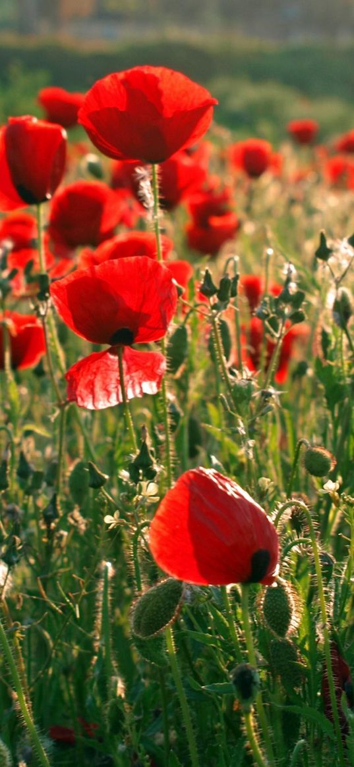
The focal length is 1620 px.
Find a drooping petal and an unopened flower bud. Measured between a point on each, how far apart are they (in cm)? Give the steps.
Drooping petal: pixel (213, 533), depth ≈ 57.1 cm
Unopened flower bud: pixel (246, 685), depth ≈ 56.1 cm
Difference across the image ≈ 5.3 cm
Depth difference = 57.1 - 56.1 = 1.0 cm
Total distance = √(difference across the image² + depth difference²) = √(5.3² + 1.0²) = 5.4 cm
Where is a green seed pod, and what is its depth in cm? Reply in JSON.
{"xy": [157, 608], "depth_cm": 62.6}
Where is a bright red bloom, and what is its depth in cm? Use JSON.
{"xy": [117, 324], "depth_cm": 70.1}
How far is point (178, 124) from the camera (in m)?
0.79
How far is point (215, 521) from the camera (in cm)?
57.3
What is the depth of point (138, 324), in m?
0.70
